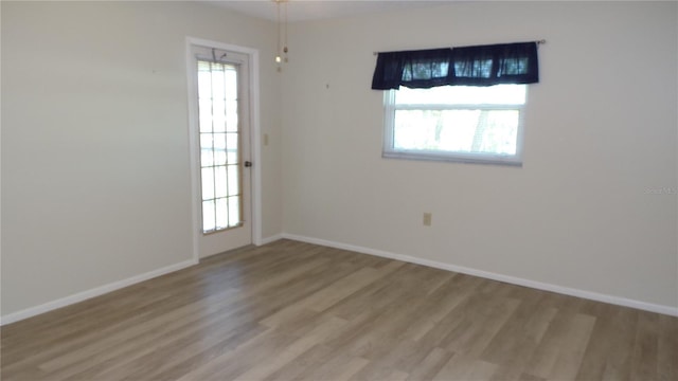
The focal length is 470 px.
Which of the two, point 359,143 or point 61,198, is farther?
point 359,143

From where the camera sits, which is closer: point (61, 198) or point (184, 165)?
point (61, 198)

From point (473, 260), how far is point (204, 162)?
8.67ft

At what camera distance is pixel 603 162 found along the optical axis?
3566 millimetres

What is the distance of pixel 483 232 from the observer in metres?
4.18

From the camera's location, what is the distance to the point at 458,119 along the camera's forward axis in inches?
166

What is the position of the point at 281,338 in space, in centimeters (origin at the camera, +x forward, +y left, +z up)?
(301, 37, -94)

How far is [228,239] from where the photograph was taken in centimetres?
486

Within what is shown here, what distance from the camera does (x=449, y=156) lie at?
14.0 ft

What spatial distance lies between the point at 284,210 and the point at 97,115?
2.38 metres

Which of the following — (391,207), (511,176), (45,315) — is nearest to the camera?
(45,315)

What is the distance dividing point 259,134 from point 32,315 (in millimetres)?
2574

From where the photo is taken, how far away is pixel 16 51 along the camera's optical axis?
3.01 meters

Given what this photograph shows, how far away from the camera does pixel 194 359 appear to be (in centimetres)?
273

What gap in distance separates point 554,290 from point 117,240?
139 inches

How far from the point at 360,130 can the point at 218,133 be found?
139 centimetres

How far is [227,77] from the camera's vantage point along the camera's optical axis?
462cm

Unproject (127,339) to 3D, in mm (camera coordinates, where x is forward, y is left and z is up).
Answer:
(2949, 1312, -924)

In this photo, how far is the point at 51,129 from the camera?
3230 millimetres

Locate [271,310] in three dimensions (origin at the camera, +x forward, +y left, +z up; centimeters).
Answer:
(344, 49, -87)

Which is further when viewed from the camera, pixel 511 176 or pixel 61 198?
pixel 511 176

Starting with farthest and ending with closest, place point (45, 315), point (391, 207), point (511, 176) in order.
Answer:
point (391, 207) → point (511, 176) → point (45, 315)

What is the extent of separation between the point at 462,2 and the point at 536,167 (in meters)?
1.52
